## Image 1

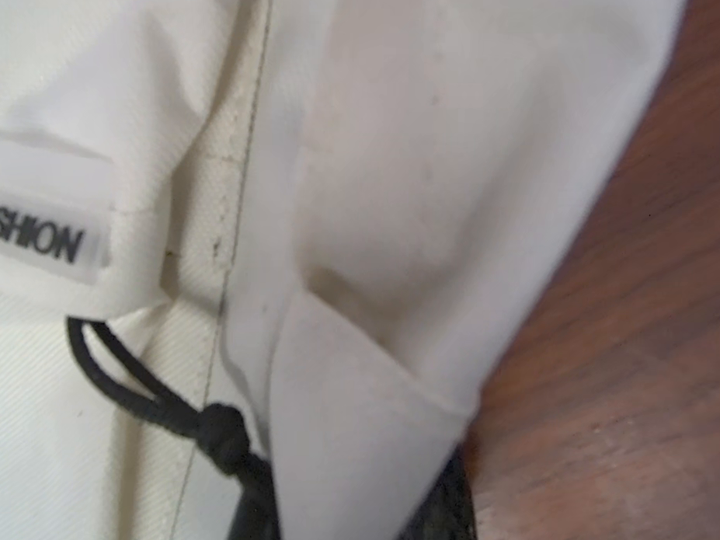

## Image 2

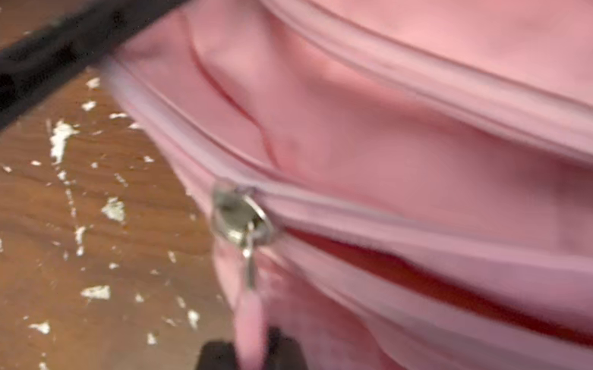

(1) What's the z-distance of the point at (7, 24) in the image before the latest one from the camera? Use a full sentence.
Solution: The picture puts the point at (7, 24) in the image before the latest one at a depth of 10.2 centimeters.
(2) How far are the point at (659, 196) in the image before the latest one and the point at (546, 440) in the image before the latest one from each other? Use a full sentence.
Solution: The direct distance between the point at (659, 196) in the image before the latest one and the point at (546, 440) in the image before the latest one works out to 7.7 centimeters.
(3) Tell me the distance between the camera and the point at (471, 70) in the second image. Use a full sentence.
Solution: From the lens, the point at (471, 70) in the second image is about 9.9 centimeters away.
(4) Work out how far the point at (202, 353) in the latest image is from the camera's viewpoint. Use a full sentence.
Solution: In camera coordinates, the point at (202, 353) in the latest image has a depth of 9.6 centimeters.
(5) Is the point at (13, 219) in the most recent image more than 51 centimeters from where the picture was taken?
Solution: no
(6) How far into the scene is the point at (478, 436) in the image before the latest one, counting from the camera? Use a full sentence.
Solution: The point at (478, 436) in the image before the latest one is at a depth of 18.2 centimeters.
